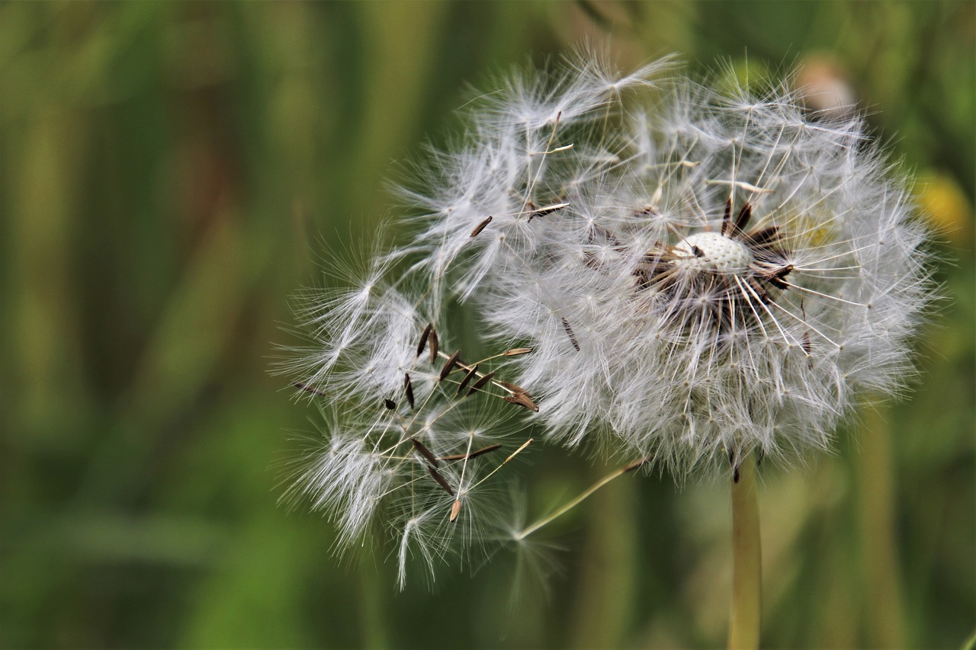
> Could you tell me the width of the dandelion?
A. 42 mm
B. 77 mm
A
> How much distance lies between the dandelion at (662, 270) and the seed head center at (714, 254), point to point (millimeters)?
4 mm
